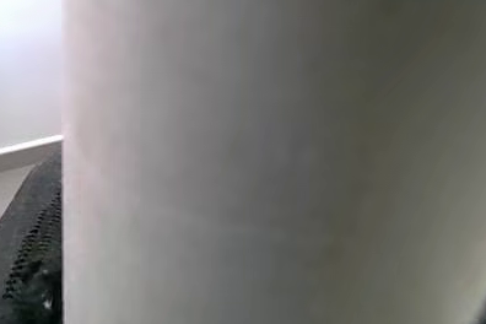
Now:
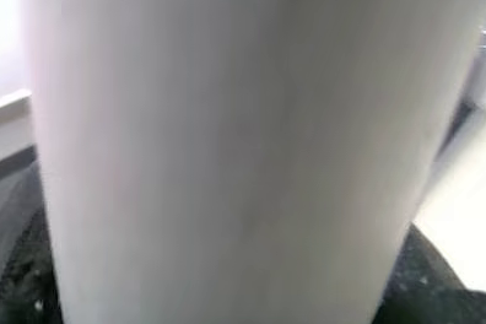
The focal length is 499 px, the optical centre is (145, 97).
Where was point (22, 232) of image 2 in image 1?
on the gripper
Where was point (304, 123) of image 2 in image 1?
out of view
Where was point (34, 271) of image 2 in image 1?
on the gripper
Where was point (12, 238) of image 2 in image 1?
on the gripper
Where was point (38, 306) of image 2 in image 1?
on the gripper
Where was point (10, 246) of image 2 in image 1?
on the gripper
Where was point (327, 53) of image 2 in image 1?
out of view
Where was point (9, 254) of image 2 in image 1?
on the gripper
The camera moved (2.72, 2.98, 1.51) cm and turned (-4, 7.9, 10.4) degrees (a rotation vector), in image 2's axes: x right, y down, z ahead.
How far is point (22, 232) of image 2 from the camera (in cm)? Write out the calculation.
Same point in image 1: it moves with the camera, so can't triangulate
Depth by eye ≈ 6.4 cm
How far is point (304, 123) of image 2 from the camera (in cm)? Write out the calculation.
Same point in image 1: out of view, so can't triangulate
Depth by eye ≈ 5.0 cm
